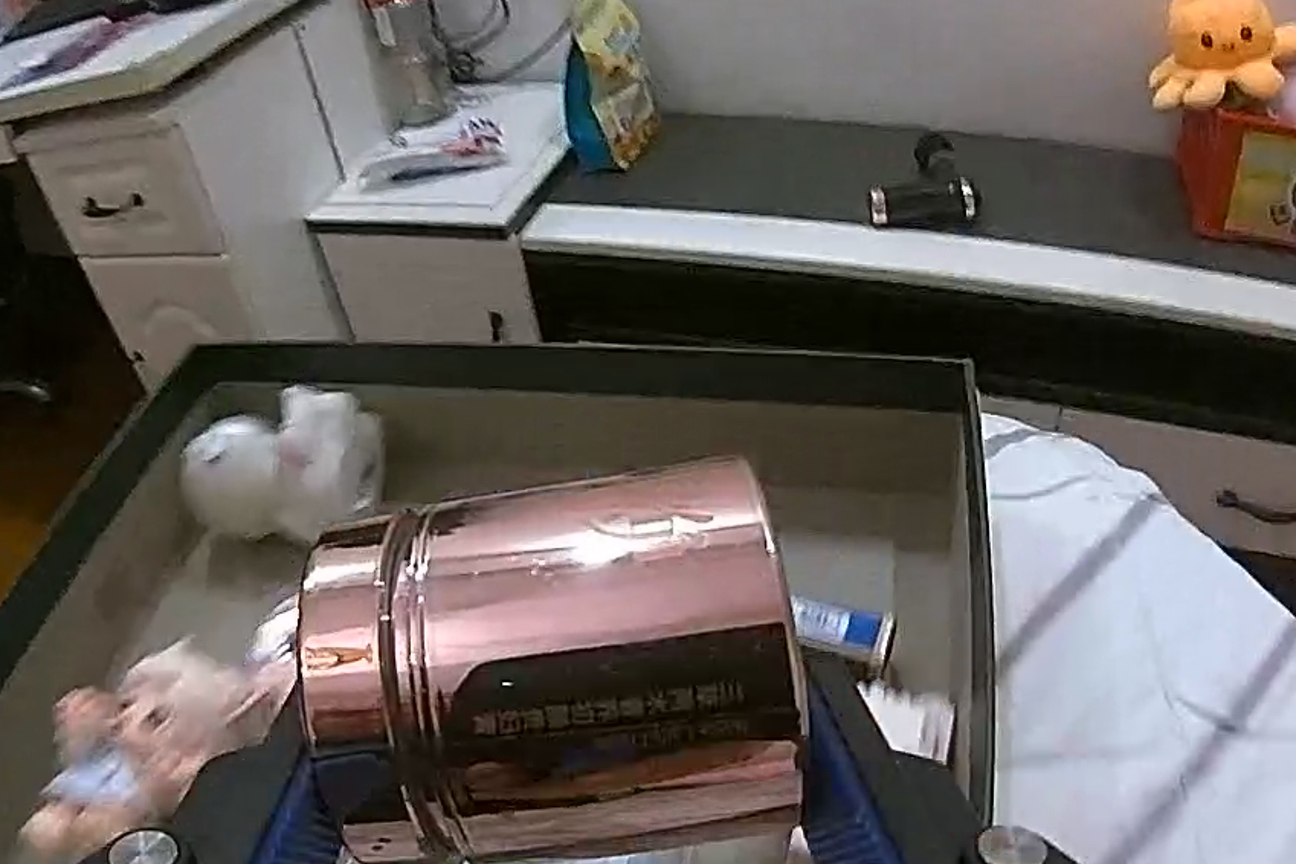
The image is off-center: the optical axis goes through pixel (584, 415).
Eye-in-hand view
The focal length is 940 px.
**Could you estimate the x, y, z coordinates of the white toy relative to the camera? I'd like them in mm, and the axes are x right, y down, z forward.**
(-99, 7, 301)

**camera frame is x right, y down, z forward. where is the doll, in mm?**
(-124, 82, 227)

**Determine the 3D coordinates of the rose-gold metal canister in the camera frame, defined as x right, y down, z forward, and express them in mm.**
(-1, 21, 88)

